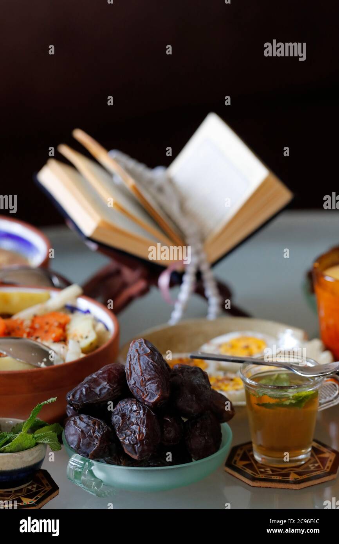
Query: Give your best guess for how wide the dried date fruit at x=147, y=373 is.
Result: 1.1 in
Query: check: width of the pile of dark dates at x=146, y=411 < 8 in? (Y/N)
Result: Y
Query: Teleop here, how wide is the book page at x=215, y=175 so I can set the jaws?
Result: 4.5 in
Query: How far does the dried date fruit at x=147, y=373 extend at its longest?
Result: 1.8 in
